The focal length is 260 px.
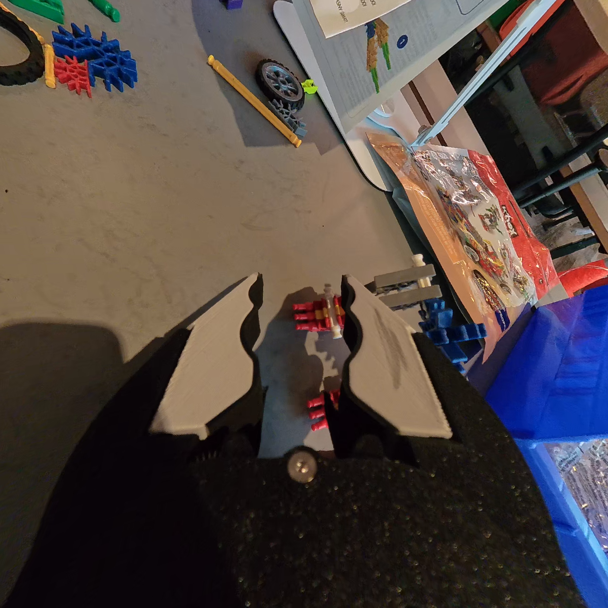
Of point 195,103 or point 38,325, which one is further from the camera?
point 195,103

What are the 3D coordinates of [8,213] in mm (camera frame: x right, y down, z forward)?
(-128, -39, 111)

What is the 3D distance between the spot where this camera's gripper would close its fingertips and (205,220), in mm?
71

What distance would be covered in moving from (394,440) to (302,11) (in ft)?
0.96

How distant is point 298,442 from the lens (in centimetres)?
14.3

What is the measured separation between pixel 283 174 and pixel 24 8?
159mm

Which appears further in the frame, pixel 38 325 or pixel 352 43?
pixel 352 43

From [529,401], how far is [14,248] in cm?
32.7

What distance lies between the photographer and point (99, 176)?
13.3 cm

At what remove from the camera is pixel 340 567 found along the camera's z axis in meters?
0.04

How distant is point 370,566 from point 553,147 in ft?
4.71

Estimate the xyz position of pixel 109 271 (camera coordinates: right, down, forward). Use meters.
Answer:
(-0.094, -0.016, 0.123)

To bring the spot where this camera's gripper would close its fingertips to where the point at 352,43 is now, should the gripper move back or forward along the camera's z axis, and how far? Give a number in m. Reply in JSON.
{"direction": "forward", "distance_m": 0.033}

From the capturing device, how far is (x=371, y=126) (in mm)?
278

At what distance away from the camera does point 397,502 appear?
0.05m

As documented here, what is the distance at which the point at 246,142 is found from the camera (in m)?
0.19

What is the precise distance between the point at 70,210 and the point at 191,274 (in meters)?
0.06

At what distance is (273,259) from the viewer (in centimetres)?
17.1

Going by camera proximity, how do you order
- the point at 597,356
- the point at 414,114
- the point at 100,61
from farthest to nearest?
the point at 414,114, the point at 597,356, the point at 100,61

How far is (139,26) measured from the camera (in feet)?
0.56

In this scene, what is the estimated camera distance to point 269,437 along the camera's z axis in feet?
0.45

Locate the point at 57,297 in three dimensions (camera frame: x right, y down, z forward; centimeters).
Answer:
(-10.7, -0.3, 11.1)

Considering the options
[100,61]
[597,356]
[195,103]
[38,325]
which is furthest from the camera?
[597,356]

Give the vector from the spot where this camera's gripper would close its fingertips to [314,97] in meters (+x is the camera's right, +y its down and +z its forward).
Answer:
(0.010, -0.187, 0.096)

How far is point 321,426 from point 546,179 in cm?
148.3

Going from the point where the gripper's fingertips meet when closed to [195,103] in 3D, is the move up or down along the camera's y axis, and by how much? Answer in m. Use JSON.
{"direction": "up", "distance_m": 0.124}

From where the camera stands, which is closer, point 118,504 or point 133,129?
point 118,504
